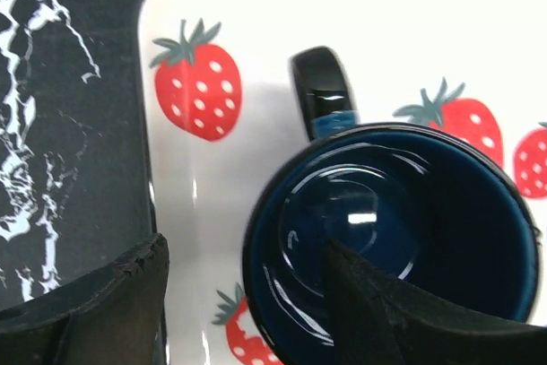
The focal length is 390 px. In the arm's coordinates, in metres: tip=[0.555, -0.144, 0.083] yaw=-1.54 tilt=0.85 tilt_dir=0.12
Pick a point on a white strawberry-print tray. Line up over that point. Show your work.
White strawberry-print tray: at (525, 39)
Going straight down, the gripper lands at: (255, 228)
Error right in the picture ~ 0.133 m
Error up in the picture ~ 0.094 m
Picture right, in the arm's axes = (cos(yaw), sin(yaw)) = (cos(-1.54), sin(-1.54)) = (0.031, -1.000)
Picture up, in the arm's axes = (-sin(yaw), cos(yaw)) = (1.000, 0.031)
Move = error right * picture right + error up * picture up = 0.133 * (0.031, -1.000) + 0.094 * (1.000, 0.031) = (0.098, -0.130) m
Target = tip + move = (0.555, -0.144) + (0.098, -0.130) = (0.653, -0.274) m
Length of the move = sqrt(0.098**2 + (-0.130)**2) = 0.163 m
Lined up before the move (within 0.02 m)? 0.163 >= 0.02, so no
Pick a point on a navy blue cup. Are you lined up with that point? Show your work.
Navy blue cup: at (391, 188)
Going straight down, the gripper lands at: (255, 228)
Error right in the picture ~ 0.059 m
Error up in the picture ~ 0.022 m
Picture right, in the arm's axes = (cos(yaw), sin(yaw)) = (cos(-1.54), sin(-1.54)) = (0.031, -1.000)
Picture up, in the arm's axes = (-sin(yaw), cos(yaw)) = (1.000, 0.031)
Move = error right * picture right + error up * picture up = 0.059 * (0.031, -1.000) + 0.022 * (1.000, 0.031) = (0.024, -0.058) m
Target = tip + move = (0.555, -0.144) + (0.024, -0.058) = (0.579, -0.202) m
Length of the move = sqrt(0.024**2 + (-0.058)**2) = 0.063 m
Lined up (within 0.02 m)? 0.063 >= 0.02, so no
